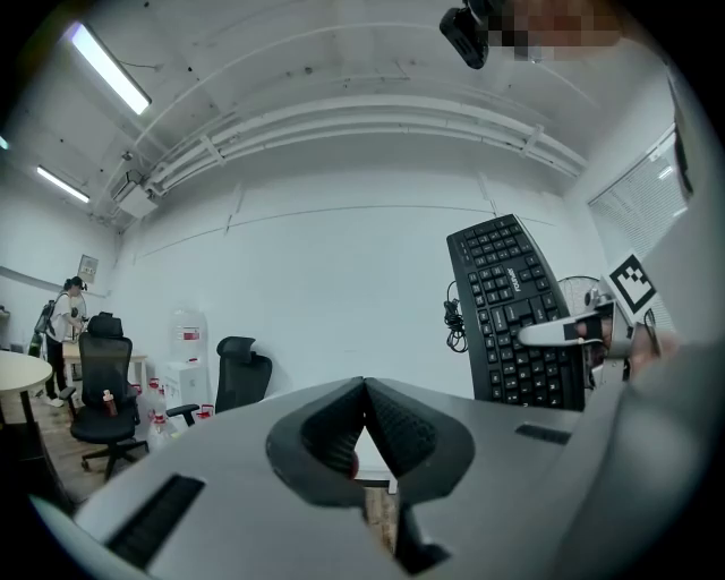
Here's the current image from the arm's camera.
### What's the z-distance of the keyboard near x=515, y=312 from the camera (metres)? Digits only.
0.195

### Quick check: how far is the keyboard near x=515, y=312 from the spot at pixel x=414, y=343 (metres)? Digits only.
0.892

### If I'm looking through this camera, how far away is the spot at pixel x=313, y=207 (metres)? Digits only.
1.303

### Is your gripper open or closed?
Closed, with the tips together

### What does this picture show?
A wide-angle view of a white-walled room with your gripper in front, a black keyboard held up on the right, and office chairs, a water dispenser and a person in the background on the left.

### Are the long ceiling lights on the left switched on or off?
Switched on

